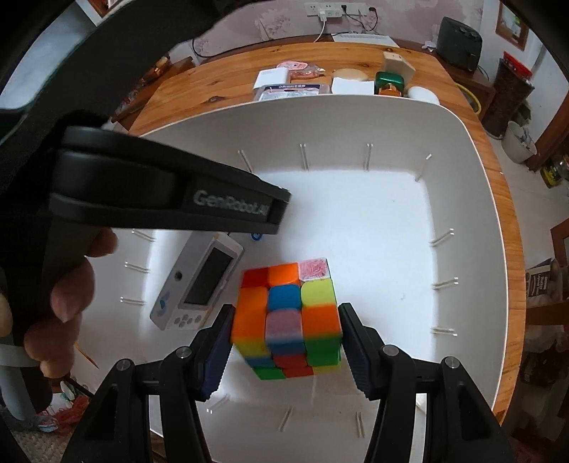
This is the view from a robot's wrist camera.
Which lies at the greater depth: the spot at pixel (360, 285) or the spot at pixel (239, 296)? The spot at pixel (360, 285).
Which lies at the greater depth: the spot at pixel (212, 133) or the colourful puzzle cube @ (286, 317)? The spot at pixel (212, 133).
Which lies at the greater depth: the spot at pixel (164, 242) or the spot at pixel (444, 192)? The spot at pixel (164, 242).
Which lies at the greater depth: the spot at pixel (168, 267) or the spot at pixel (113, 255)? The spot at pixel (168, 267).
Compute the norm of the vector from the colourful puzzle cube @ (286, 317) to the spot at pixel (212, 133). 162 millimeters.
